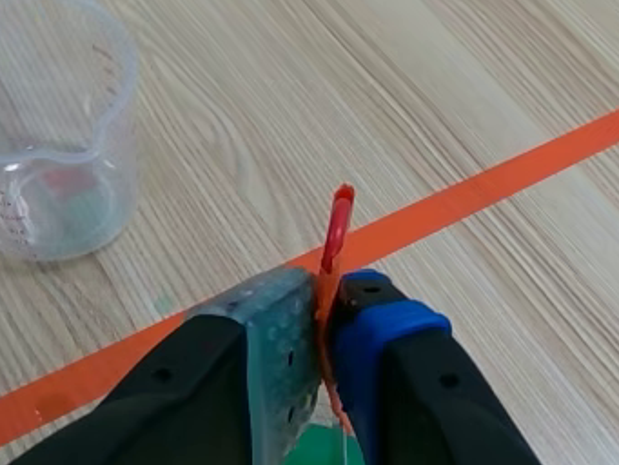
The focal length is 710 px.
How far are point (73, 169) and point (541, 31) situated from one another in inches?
12.20

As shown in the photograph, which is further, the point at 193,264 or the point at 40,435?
the point at 193,264

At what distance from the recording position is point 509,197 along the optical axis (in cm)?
37.1

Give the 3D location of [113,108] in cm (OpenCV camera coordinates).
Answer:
(-7.1, -4.5, 27.4)

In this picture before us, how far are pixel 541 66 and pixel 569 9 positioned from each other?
6.3 centimetres

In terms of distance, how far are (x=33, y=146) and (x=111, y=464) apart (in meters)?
0.33

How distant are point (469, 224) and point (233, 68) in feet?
0.53

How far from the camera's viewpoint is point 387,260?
34.5 cm

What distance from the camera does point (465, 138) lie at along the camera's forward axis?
39.4cm

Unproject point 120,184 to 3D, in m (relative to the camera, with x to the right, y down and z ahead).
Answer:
(-0.080, -0.020, 0.318)

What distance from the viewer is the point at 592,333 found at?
12.95 inches

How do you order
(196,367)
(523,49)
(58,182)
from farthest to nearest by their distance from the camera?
1. (523,49)
2. (58,182)
3. (196,367)

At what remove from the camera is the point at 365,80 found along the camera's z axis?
41.5 centimetres

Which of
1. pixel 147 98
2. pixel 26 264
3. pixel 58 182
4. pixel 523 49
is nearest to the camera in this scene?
pixel 58 182

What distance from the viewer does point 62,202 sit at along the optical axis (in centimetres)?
29.4

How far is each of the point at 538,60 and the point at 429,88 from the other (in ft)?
0.25

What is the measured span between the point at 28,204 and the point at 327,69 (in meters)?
0.19

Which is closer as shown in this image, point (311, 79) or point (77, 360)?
point (77, 360)

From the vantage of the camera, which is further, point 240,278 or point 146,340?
point 240,278

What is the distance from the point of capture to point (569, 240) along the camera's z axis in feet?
1.18

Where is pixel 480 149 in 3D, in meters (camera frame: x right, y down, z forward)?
(0.095, -0.046, 0.390)

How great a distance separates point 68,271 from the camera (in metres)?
0.34

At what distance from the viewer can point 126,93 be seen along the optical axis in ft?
0.93
